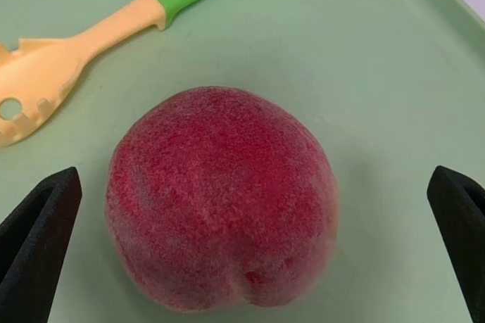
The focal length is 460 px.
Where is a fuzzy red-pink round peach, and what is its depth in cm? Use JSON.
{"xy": [220, 210], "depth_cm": 10.7}
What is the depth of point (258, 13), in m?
0.21
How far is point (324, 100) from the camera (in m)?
0.20
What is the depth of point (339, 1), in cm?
21.8
